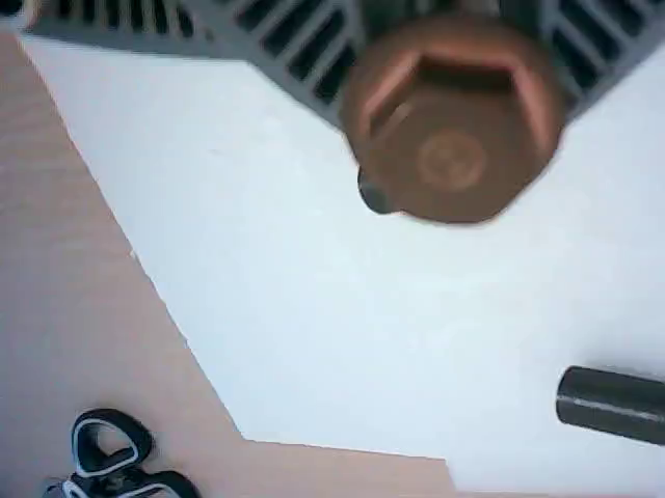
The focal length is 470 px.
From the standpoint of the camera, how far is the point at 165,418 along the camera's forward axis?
7.68 inches

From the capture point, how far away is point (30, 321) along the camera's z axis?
198 millimetres

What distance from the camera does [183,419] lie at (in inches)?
7.68

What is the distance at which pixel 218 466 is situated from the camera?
195 mm

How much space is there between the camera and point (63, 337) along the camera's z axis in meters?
0.197

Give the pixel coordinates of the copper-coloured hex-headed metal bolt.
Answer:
(452, 126)

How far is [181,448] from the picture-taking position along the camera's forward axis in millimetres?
195
